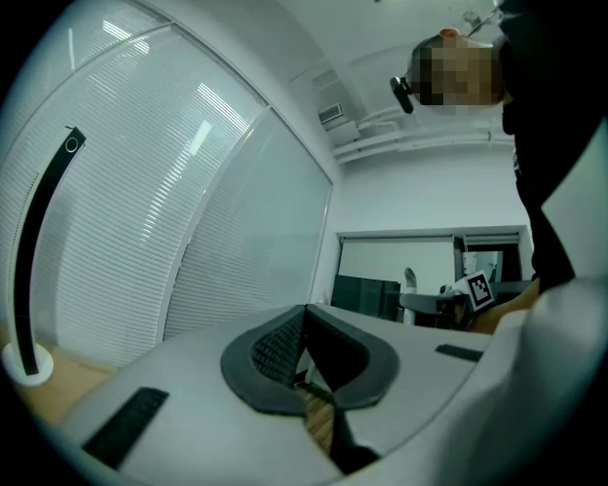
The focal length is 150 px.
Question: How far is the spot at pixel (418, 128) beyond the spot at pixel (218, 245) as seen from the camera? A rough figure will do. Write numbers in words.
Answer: Thirty-two centimetres

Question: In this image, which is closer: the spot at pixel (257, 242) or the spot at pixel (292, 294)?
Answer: The spot at pixel (257, 242)

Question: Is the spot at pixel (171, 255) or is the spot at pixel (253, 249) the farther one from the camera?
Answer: The spot at pixel (253, 249)

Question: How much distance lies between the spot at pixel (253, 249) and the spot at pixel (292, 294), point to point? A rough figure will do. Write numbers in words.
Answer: Fifty-five centimetres

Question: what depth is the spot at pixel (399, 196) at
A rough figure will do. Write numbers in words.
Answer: One hundred forty-five centimetres

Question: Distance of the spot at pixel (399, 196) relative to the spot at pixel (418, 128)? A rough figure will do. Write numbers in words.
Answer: Eighty-one centimetres

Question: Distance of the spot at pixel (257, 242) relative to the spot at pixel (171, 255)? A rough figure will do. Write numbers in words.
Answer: Fifty-two centimetres

